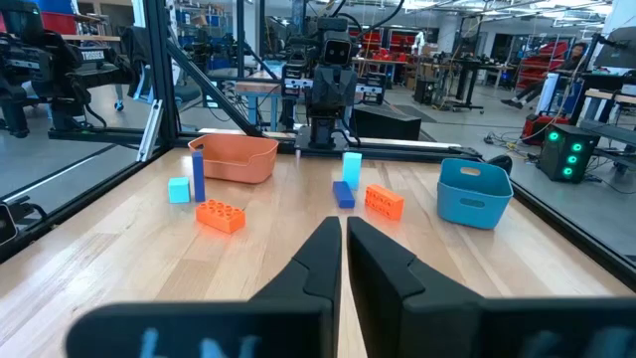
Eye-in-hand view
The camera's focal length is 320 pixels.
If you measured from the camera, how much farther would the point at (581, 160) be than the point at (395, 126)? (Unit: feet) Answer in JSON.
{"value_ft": 1.5}
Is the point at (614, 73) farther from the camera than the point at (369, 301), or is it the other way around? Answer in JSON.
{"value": "point at (614, 73)"}
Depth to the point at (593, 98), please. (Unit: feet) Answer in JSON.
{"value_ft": 10.5}
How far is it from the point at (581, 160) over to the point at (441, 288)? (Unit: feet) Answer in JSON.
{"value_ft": 12.7}
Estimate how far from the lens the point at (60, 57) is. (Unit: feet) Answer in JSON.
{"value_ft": 2.2}
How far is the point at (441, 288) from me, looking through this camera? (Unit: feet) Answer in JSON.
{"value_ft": 0.2}
